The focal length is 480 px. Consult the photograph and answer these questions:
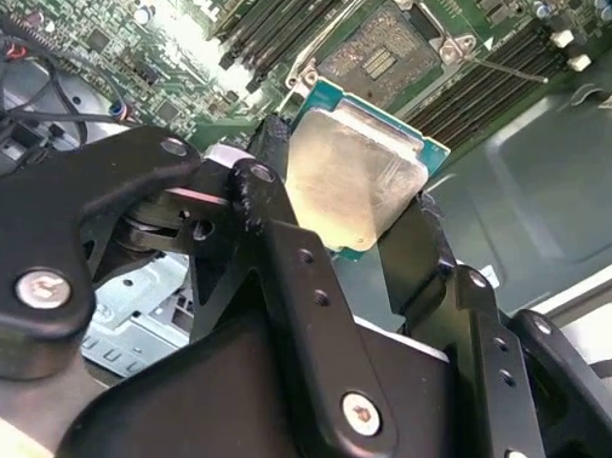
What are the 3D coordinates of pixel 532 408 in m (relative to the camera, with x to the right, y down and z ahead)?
(0.038, 0.030, 0.081)

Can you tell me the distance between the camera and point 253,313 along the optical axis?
80 millimetres

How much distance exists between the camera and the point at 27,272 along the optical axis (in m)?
0.06

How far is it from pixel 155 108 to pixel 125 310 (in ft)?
0.44

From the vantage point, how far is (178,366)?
6.5cm

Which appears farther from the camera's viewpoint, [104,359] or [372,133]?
[104,359]

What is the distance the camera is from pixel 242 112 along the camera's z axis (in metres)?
0.32

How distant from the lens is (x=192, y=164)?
103 mm

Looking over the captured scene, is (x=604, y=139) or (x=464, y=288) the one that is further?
(x=604, y=139)

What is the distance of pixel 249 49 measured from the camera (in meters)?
0.29

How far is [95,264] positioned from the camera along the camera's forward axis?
90 millimetres

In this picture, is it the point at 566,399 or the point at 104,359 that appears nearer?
the point at 566,399

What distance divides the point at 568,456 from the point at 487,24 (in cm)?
25.2

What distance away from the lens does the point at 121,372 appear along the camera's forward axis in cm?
35.5

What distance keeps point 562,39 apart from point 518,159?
0.07 m

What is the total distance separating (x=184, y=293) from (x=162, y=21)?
0.19 meters

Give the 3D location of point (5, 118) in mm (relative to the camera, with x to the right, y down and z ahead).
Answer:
(-170, -63, 270)
